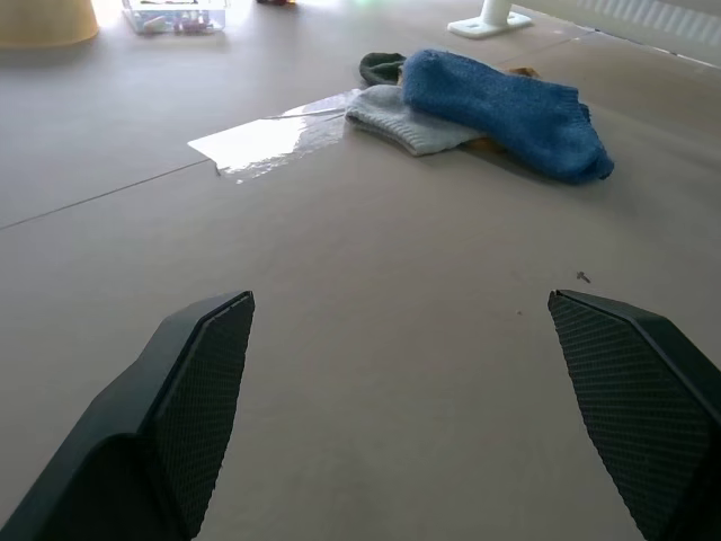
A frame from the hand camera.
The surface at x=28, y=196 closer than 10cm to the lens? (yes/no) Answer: no
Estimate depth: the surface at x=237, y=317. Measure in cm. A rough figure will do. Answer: about 9cm
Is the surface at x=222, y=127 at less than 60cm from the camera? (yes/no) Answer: yes
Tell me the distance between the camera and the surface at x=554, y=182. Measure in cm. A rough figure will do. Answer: about 30cm
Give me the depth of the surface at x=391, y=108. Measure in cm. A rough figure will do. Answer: about 34cm
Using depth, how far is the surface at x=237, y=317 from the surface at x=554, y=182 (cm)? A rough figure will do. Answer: about 28cm
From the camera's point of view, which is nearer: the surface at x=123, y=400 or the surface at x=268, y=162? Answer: the surface at x=123, y=400
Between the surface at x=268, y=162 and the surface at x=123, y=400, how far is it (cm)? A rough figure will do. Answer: about 23cm
